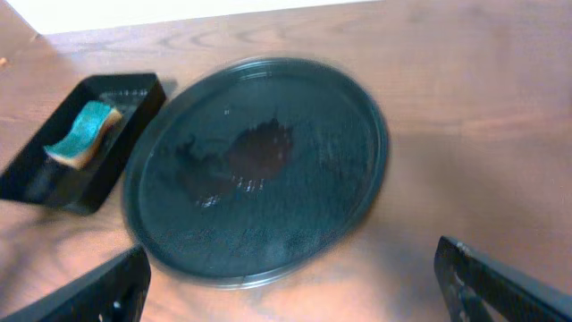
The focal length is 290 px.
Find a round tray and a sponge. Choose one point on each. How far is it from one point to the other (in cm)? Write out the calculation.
Round tray: at (256, 165), depth ≈ 38.7 cm
Sponge: at (72, 152), depth ≈ 45.4 cm
Gap across the image ≈ 29.8 cm
Depth gap = 45.4 − 38.7 = 6.7 cm
Total distance = √(gap across the image² + depth gap²) = √(29.8² + 6.7²) = 30.5 cm
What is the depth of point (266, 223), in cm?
33.6
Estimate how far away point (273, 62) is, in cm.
48.0
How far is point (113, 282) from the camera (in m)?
0.08
